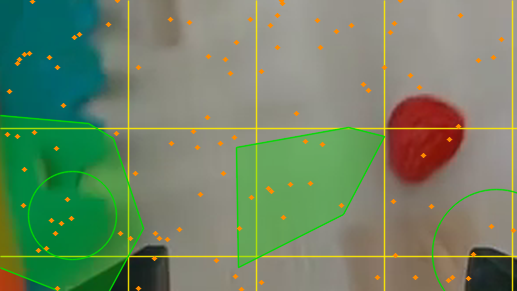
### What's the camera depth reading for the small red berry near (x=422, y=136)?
18.5 cm

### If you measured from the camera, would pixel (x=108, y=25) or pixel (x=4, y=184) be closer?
Pixel (x=4, y=184)

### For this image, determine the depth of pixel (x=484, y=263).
9.8 cm

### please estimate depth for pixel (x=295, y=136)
21.1 cm

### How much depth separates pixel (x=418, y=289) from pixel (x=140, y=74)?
3.8 cm

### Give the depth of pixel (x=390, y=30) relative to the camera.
20.6 cm

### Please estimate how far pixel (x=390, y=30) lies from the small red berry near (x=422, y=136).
4.4 cm

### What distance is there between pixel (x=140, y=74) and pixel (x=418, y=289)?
13.4 cm

